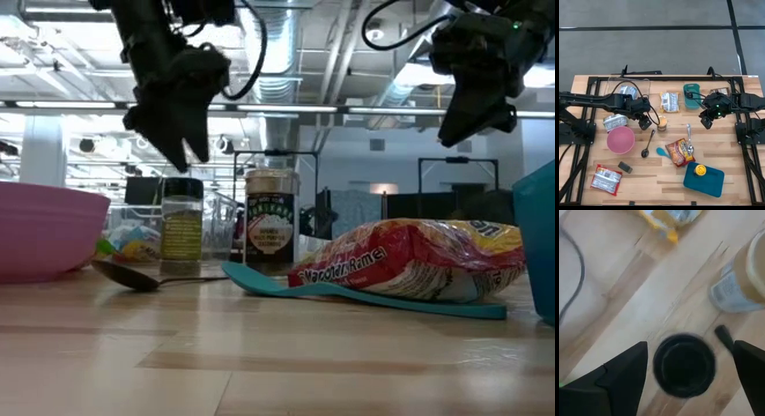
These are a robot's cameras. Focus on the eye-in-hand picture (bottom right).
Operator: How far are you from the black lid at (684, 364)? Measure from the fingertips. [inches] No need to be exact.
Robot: 1
